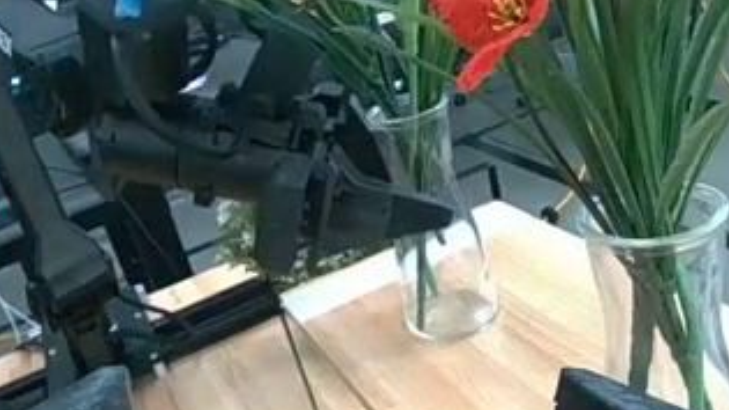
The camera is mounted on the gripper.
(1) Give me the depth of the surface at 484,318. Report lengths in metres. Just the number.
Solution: 0.47
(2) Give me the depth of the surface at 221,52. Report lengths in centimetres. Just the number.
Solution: 41
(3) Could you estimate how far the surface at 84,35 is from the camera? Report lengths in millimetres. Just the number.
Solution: 386
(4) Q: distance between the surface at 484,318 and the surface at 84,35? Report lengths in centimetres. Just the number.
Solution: 29
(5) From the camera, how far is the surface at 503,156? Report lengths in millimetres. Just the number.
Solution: 3214
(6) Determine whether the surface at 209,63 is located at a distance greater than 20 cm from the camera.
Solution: yes
